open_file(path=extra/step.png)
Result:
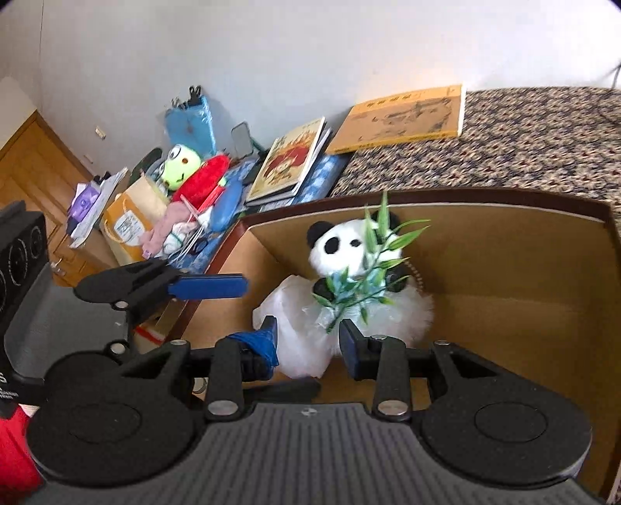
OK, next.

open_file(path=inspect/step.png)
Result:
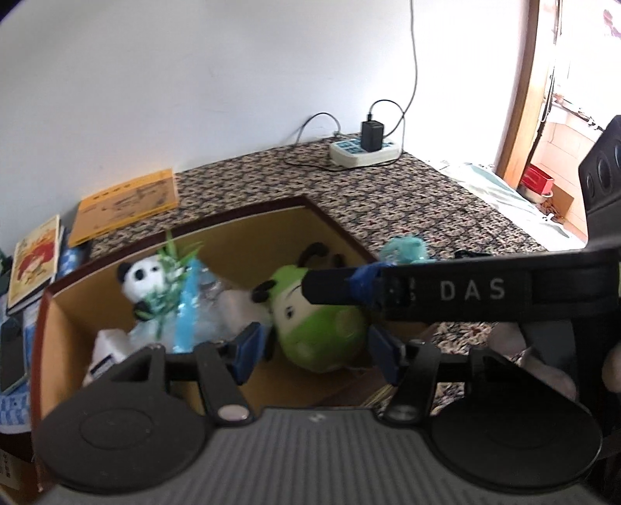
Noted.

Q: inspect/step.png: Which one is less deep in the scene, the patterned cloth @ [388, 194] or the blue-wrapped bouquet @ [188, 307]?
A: blue-wrapped bouquet
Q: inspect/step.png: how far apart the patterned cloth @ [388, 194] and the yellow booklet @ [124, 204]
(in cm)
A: 54.3
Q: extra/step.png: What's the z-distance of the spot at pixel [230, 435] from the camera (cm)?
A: 4.7
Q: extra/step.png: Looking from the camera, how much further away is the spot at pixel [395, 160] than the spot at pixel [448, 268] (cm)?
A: 19.5
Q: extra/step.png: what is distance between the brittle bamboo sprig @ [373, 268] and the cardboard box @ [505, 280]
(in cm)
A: 11.1
